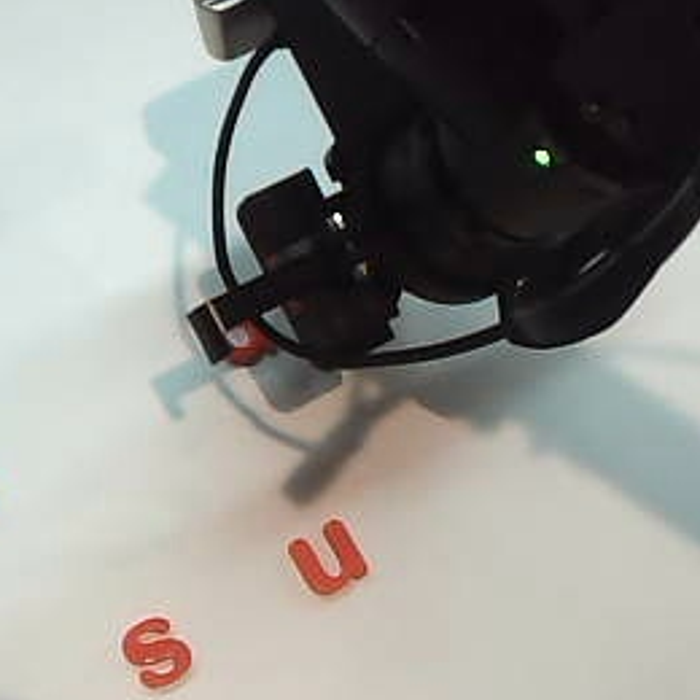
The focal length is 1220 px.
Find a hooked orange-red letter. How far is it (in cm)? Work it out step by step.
Position in the image: (154, 652)
Opposite edges: (134, 624), (178, 679)
Apparent span = √((178 − 134)² + (679 − 624)²) = 70 px
Real span ≈ 2.4 cm
Depth = focal length × real span ÷ apparent span = 1220 × 2.4 ÷ 70 = 41.8 cm
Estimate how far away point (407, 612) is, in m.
0.438
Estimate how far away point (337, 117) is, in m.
0.347
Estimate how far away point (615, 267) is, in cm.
31.8
